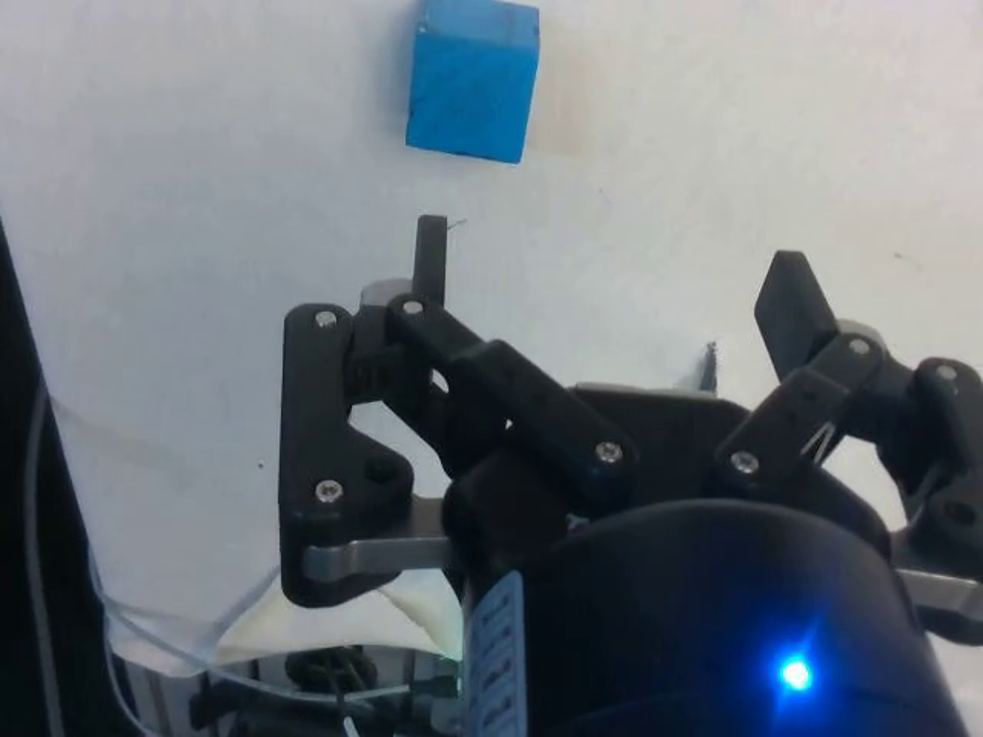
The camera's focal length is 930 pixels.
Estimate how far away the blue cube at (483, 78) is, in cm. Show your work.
Actual size ≈ 4.7 cm
Endpoints: (413, 67), (533, 86)
Size in the image = √((533 − 413)² + (86 − 67)²) = 121 px
Depth = focal length × actual size / size in the image = 930 × 4.7 / 121 = 36.1 cm
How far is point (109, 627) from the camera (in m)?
0.70
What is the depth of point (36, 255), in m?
0.50
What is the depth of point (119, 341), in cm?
53.4
